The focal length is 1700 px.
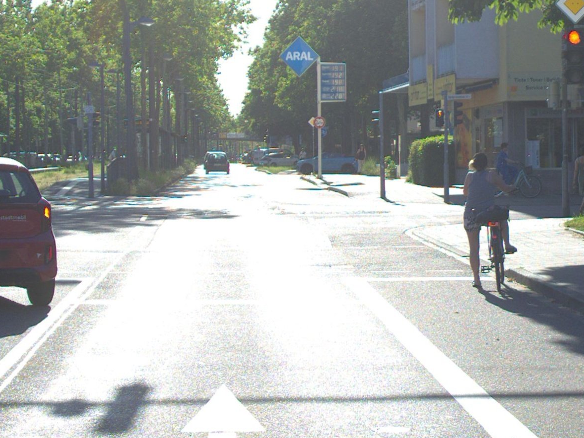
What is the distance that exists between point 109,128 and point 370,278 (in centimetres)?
3735

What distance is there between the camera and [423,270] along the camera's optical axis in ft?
71.1

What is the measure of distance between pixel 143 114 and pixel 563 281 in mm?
46980

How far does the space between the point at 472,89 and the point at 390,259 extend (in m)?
30.1

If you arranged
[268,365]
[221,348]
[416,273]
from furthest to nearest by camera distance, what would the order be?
1. [416,273]
2. [221,348]
3. [268,365]

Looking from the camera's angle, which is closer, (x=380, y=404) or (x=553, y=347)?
(x=380, y=404)

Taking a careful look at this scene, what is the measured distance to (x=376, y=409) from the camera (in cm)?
1049

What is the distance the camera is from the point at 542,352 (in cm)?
1326

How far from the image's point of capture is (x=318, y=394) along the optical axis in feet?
36.1

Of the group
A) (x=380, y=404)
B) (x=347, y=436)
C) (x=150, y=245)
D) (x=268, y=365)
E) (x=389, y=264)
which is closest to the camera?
(x=347, y=436)

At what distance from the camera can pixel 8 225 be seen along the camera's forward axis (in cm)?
1639

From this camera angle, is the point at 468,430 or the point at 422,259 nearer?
the point at 468,430

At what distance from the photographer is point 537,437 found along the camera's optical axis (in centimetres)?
943

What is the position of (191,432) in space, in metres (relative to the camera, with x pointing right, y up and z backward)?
(-0.56, -1.18, -9.50)

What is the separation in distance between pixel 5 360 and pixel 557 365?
13.3ft

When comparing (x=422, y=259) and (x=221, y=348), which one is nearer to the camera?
(x=221, y=348)

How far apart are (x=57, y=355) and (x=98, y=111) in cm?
4412

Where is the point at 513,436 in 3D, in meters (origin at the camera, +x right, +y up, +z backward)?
(1.23, -1.20, -9.44)

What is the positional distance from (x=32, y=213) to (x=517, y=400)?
23.0ft

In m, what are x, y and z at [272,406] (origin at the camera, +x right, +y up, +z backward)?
(-0.12, -1.14, -10.49)

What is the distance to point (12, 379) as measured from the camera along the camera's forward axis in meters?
11.7

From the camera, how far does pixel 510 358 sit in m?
13.0

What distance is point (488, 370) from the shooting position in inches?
481
